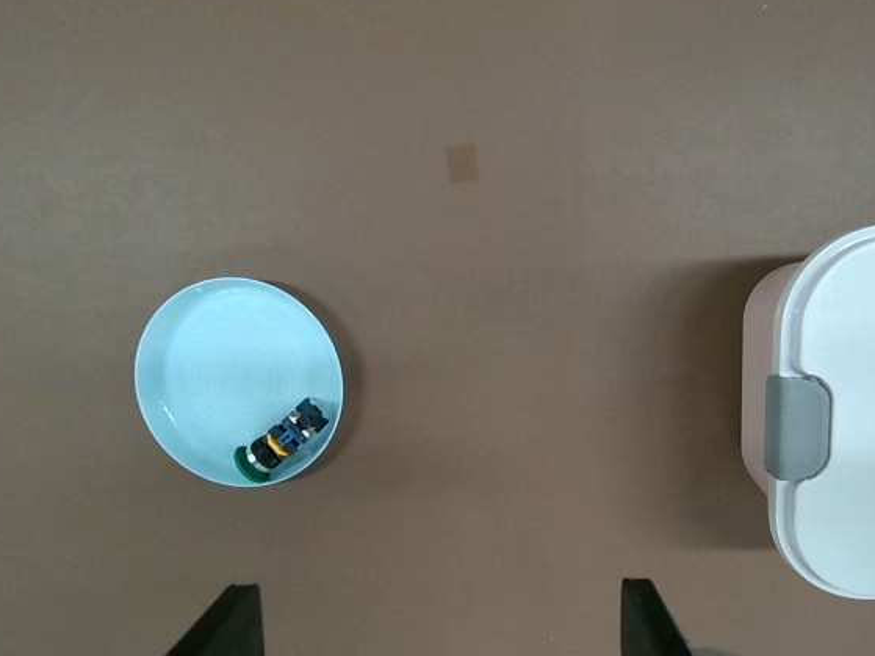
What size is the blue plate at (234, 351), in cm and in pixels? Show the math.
Actual size ≈ 18.3 cm
Edges: (238, 279), (238, 486)
Apparent size = 486 - 279 = 207 px
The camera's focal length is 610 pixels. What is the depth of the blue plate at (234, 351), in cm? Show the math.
Distance = focal length × actual size / apparent size = 610 × 18.3 / 207 = 53.9 cm
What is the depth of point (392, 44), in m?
0.485
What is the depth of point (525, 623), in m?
0.563
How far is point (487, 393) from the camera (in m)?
0.528
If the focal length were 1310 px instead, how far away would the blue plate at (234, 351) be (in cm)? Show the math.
Distance = focal length × actual size / apparent size = 1310 × 18.3 / 207 = 115.8 cm
